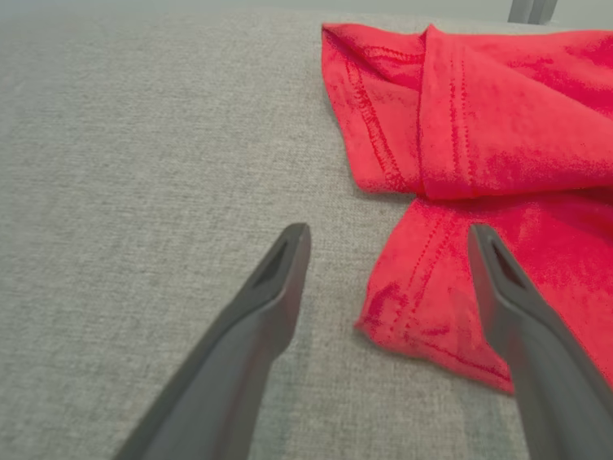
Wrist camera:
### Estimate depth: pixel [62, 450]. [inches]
4.4 in

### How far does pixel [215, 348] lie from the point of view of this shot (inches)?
2.9 in

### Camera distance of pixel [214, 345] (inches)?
2.9 in

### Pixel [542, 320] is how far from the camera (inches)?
2.7 in

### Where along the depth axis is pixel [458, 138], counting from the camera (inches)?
5.3 in

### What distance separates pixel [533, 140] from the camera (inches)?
4.9 in

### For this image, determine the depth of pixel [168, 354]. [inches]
4.8 in

